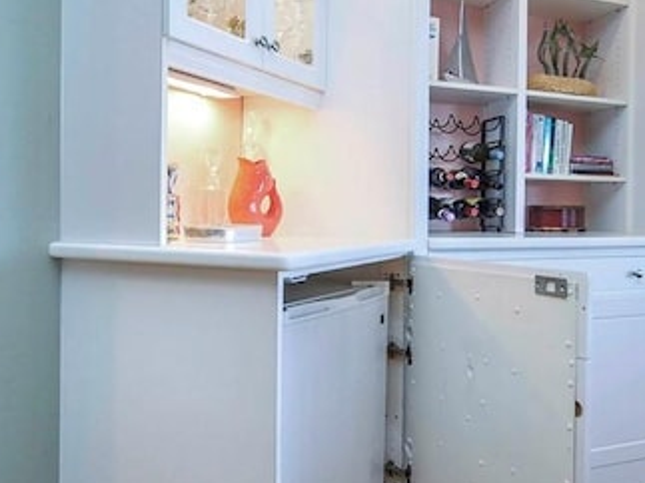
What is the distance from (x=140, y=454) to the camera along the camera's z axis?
149 centimetres

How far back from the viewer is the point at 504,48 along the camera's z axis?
2253 millimetres

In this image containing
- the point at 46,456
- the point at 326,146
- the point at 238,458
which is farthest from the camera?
the point at 326,146

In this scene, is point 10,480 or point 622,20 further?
point 622,20

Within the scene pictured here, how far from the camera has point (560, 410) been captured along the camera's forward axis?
1.31 meters

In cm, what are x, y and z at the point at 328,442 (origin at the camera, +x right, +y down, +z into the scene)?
(3, 49, 150)

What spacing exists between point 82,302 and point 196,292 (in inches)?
13.5

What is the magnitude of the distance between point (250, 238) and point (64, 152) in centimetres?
49

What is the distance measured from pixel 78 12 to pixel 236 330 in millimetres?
865

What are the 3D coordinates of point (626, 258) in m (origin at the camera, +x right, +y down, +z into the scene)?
(1.11, 0.06, 2.02)

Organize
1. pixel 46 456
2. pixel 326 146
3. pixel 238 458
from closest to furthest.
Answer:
pixel 238 458
pixel 46 456
pixel 326 146

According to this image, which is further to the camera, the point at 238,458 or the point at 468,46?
the point at 468,46

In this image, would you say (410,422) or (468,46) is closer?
(410,422)

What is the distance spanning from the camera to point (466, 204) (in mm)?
2313

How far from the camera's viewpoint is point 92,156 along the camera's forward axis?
1520 mm

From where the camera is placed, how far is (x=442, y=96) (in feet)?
7.60

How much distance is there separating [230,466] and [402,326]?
68 centimetres

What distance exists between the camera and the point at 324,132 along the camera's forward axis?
2.00 m

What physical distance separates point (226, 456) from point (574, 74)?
2068mm

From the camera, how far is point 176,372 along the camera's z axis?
142cm

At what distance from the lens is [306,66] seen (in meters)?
1.88

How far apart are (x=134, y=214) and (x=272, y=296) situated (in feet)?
1.39

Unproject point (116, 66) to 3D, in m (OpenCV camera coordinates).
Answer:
(-0.47, -0.42, 1.48)
